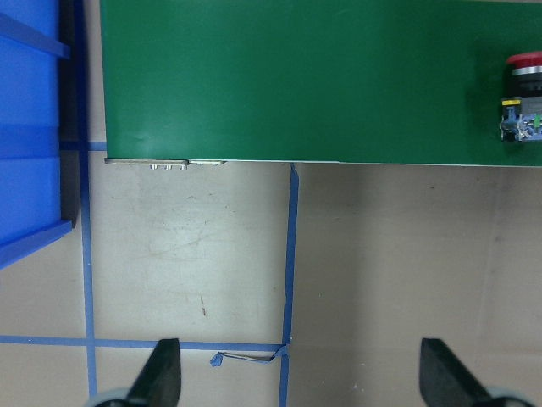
distance camera to the surface at (x=430, y=53): 14 in
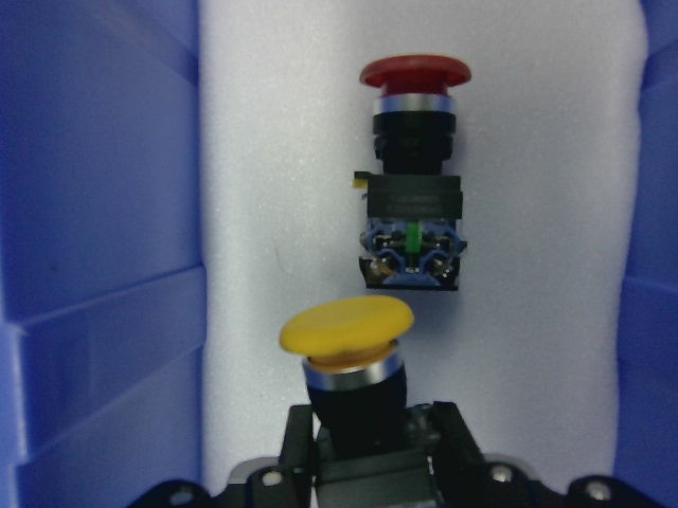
distance camera to the surface at (x=104, y=95): 6 in
